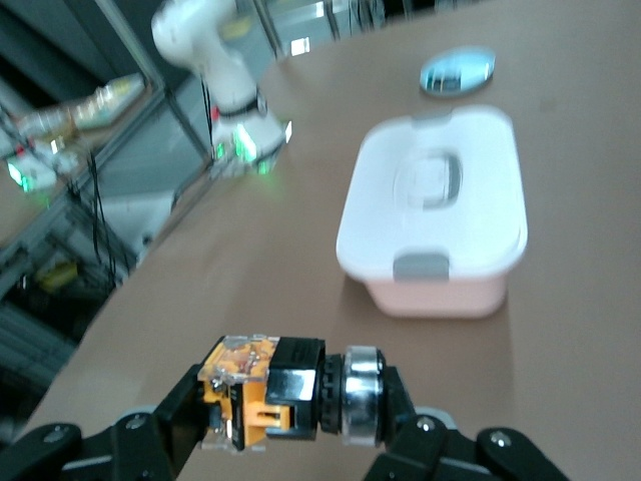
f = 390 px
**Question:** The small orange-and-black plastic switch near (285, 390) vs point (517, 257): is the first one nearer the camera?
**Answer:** yes

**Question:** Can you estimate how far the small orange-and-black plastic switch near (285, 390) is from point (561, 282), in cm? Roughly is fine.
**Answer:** About 55 centimeters apart.

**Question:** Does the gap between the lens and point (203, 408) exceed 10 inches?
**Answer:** no

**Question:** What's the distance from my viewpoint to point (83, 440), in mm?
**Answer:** About 111 millimeters.

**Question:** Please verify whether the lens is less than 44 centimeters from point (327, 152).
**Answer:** no

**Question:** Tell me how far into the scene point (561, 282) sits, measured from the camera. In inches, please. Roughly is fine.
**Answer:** I'd estimate 22 inches.

